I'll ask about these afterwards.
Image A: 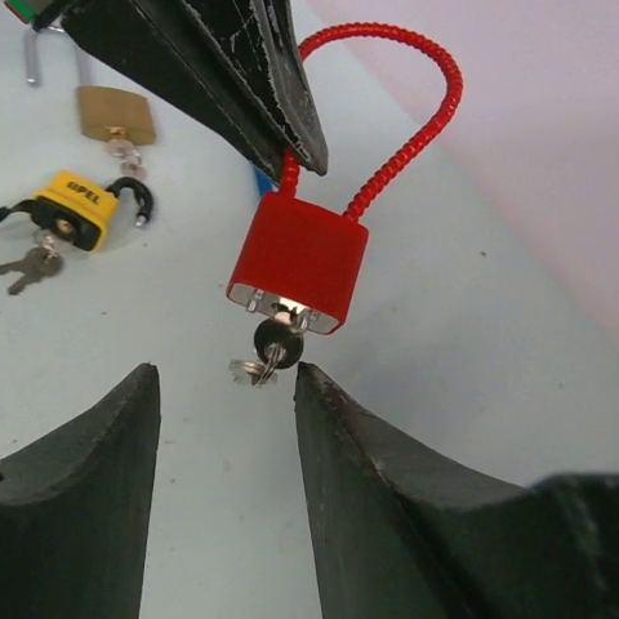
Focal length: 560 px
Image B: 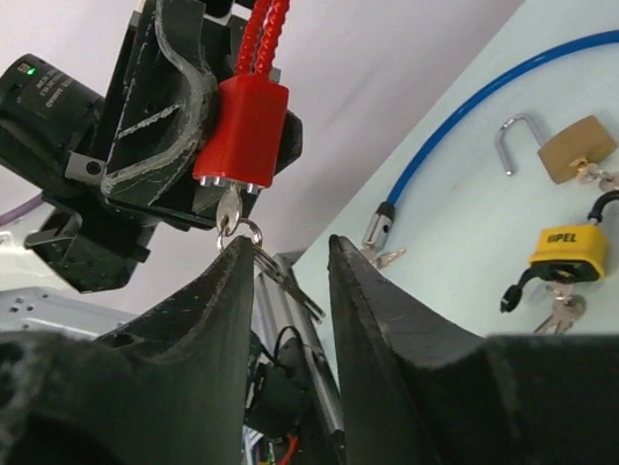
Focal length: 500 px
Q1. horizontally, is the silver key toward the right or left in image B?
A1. right

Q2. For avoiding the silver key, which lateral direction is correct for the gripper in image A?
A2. right

